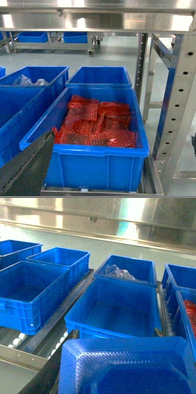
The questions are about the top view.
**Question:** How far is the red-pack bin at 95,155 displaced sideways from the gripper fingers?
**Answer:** left 41 millimeters

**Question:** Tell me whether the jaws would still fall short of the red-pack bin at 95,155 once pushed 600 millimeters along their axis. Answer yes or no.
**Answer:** no

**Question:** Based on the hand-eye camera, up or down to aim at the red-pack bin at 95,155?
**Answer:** down

